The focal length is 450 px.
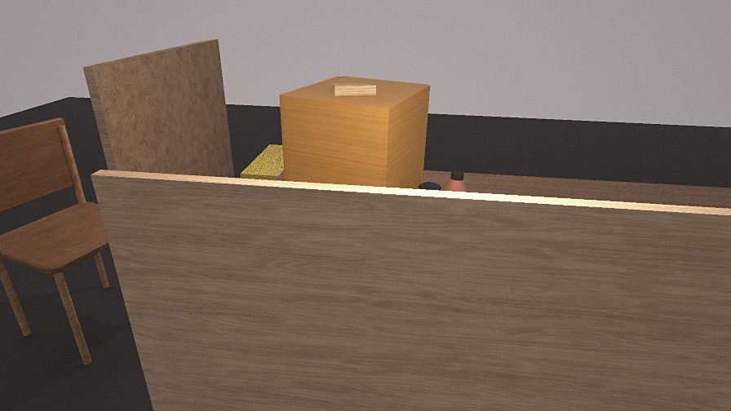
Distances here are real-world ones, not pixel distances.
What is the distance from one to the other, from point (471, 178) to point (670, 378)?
0.863m

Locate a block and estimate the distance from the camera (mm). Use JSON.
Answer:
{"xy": [354, 89], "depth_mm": 959}

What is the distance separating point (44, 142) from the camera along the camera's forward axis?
5.994 feet

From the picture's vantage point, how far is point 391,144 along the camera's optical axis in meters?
0.911

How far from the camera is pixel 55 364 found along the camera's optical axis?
1766 millimetres

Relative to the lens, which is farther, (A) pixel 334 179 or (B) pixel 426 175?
(B) pixel 426 175

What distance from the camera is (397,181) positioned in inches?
39.22

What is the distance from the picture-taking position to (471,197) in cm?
55.1

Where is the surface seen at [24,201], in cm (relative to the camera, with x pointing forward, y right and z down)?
(180.2, -137.7, -1.8)

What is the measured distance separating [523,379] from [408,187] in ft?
1.745

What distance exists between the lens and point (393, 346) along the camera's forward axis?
663mm

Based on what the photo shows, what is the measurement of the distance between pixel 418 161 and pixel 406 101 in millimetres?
212

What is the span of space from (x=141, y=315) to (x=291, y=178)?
0.441 meters

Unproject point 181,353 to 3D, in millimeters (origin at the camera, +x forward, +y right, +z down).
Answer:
(719, -297, 239)

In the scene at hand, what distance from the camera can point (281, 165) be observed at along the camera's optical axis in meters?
2.824

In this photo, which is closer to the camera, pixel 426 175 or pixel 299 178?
pixel 299 178

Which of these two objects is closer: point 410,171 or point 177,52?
point 410,171

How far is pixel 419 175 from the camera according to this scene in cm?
115.1
